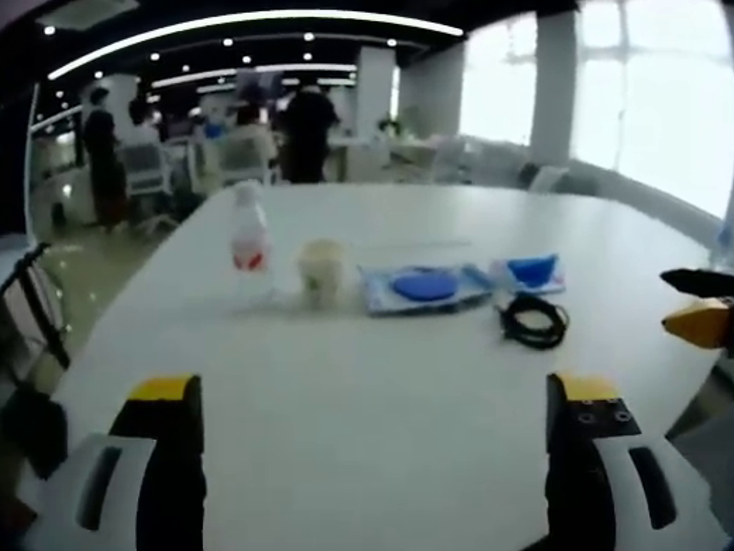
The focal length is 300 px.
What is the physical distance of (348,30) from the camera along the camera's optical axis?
12.488 feet

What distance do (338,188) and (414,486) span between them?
1.016 m

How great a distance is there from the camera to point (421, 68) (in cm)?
491.4

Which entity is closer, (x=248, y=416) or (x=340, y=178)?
(x=248, y=416)

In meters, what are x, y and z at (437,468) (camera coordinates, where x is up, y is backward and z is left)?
(-0.170, -0.217, -0.060)

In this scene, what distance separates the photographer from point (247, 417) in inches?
9.94

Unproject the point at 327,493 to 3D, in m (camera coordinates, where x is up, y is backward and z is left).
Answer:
(-0.178, -0.194, 0.032)

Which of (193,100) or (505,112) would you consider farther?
(505,112)

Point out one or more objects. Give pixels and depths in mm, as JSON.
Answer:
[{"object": "white table", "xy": [374, 415], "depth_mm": 271}, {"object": "pale round cup", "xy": [324, 268], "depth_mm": 381}, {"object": "red label", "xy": [252, 259], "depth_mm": 372}]

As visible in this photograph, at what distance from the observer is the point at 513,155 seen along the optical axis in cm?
237.1

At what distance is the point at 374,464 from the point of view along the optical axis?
0.730ft

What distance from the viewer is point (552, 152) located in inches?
96.25

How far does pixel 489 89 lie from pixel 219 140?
342.5 cm

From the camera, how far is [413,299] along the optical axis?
44.1cm

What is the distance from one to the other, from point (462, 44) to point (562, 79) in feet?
7.532

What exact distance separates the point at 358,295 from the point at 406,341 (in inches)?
4.79

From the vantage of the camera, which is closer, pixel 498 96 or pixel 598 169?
pixel 598 169

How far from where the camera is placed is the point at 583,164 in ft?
6.859
